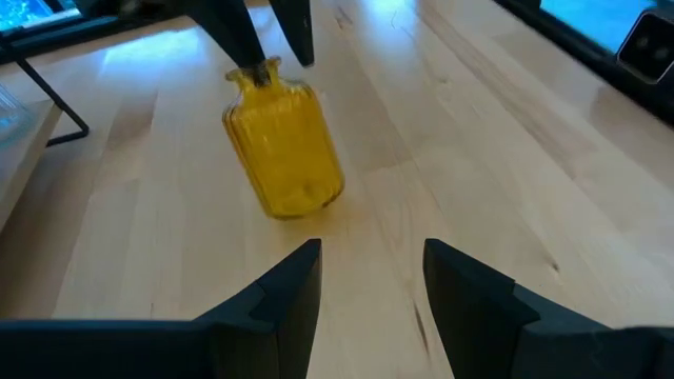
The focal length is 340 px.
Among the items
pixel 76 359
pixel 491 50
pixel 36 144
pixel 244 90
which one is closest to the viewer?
pixel 76 359

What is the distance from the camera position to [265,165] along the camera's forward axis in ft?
0.702

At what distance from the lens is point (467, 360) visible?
7.7 cm

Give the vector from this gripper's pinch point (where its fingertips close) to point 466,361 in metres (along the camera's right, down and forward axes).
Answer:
(0.019, 0.019, -0.032)

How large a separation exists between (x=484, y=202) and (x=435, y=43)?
0.219m

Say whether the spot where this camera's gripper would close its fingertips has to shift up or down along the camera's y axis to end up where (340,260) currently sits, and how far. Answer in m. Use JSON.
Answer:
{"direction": "down", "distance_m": 0.026}

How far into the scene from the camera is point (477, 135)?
27.9 centimetres

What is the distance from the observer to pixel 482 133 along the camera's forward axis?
11.02 inches

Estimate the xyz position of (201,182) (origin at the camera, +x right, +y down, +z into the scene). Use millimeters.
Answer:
(-120, -9, 295)

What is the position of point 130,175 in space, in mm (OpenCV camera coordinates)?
(-196, -17, 316)

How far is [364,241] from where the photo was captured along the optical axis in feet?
0.767

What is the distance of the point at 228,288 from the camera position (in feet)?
0.747

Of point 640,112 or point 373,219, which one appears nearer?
point 373,219

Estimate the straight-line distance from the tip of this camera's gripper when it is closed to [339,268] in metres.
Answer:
0.119

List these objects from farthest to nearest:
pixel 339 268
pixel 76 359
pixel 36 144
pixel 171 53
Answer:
pixel 171 53
pixel 36 144
pixel 339 268
pixel 76 359

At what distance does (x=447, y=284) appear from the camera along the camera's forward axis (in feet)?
0.284

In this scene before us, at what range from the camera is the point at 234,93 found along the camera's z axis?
0.375m

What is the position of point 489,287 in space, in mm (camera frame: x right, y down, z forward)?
(32, 20, 72)

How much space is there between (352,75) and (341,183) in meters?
0.167

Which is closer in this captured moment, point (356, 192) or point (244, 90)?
point (244, 90)

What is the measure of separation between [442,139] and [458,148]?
0.016 meters

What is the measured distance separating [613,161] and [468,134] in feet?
0.336

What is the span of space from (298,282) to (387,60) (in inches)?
13.41

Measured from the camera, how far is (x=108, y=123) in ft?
1.235

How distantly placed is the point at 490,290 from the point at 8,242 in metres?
0.379

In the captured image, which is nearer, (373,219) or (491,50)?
(373,219)

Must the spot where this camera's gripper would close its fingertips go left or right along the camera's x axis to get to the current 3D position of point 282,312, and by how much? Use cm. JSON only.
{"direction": "left", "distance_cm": 2.0}
